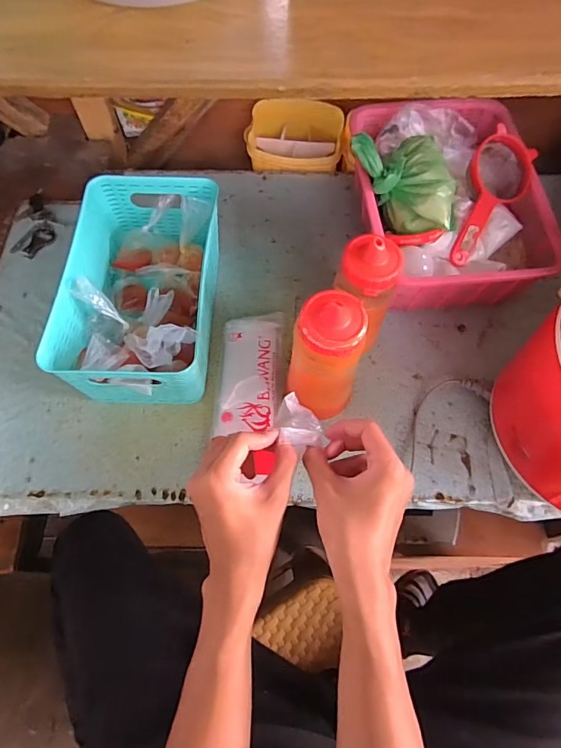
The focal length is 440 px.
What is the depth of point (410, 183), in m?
0.52
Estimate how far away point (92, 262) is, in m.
0.49
